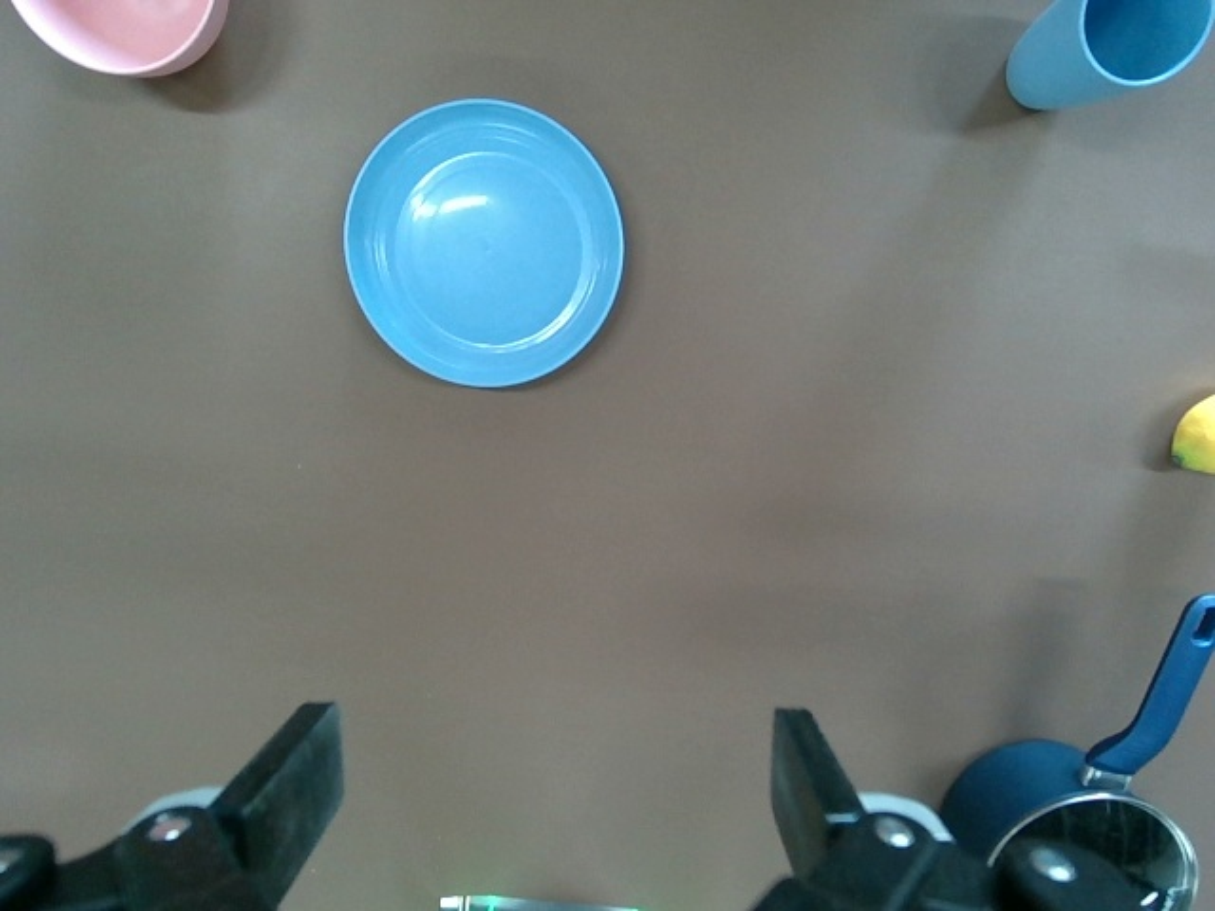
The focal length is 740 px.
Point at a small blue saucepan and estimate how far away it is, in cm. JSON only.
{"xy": [1031, 788], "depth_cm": 57.6}
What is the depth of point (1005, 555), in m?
0.599
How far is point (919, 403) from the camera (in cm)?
57.3
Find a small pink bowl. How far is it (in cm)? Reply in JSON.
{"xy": [120, 37], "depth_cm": 50.4}
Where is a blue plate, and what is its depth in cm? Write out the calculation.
Position in the image: (483, 217)
Edge pixels: (382, 141), (586, 345)
Size in pixels = sqrt((586 - 382)^2 + (345 - 141)^2) = 288 px
Actual size ≈ 20.2 cm
Depth = focal length * actual size / size in pixels = 740 * 20.2 / 288 = 51.9 cm
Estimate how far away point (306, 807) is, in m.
0.133
